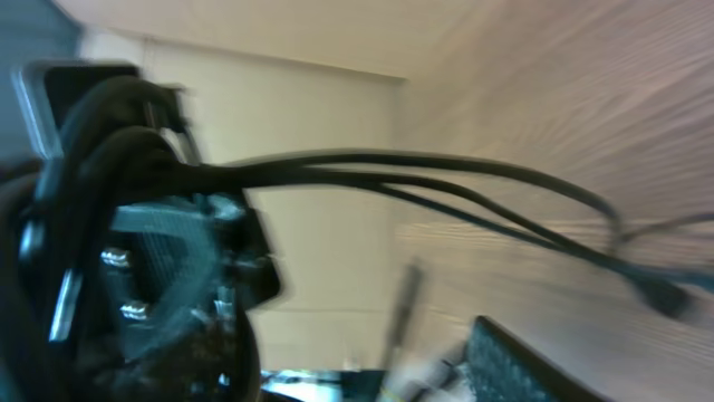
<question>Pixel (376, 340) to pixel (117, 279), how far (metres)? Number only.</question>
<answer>0.893</answer>
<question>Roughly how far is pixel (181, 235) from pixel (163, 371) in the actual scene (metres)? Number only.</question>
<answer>0.050</answer>
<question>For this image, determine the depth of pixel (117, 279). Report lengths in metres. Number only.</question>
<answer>0.129</answer>
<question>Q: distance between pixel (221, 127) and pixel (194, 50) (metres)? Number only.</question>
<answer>0.212</answer>
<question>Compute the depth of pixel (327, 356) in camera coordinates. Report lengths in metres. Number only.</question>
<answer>0.911</answer>
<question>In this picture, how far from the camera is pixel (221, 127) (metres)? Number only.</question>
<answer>0.918</answer>
